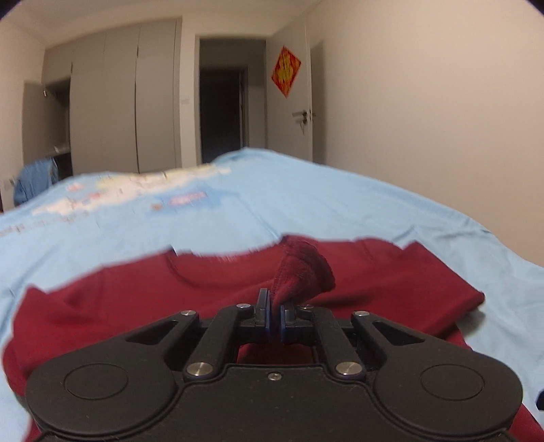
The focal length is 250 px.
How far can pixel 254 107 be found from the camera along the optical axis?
3.935 metres

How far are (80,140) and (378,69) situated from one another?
317.7 cm

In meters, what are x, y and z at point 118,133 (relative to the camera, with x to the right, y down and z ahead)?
(-1.808, -1.134, 2.313)

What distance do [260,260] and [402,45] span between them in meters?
1.960

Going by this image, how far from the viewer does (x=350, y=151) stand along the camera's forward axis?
2242 millimetres

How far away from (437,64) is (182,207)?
1692mm

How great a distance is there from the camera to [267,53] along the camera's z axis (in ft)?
8.203

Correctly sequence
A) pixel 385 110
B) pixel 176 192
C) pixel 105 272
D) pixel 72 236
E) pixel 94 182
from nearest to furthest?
pixel 105 272, pixel 72 236, pixel 176 192, pixel 94 182, pixel 385 110

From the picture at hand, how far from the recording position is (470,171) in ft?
3.779

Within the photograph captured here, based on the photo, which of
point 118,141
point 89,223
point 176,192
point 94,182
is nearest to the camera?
point 89,223

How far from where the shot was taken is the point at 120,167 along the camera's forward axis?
2449 millimetres

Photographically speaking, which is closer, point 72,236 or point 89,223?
point 72,236

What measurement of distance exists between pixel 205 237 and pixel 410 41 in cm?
190.9

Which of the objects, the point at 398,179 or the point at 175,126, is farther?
the point at 175,126

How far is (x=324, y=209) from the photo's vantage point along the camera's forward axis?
1.740ft

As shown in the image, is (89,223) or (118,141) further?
(118,141)

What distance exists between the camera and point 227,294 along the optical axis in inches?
9.83

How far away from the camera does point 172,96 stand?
2.401 metres

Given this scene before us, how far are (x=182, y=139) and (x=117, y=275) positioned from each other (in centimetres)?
273.2

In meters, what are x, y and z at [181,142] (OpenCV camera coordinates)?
(-1.098, -1.027, 2.616)

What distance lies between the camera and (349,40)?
1805mm

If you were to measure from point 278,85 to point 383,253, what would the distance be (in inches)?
105.97

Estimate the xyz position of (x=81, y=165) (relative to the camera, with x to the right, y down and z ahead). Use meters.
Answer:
(-2.326, -0.803, 2.258)
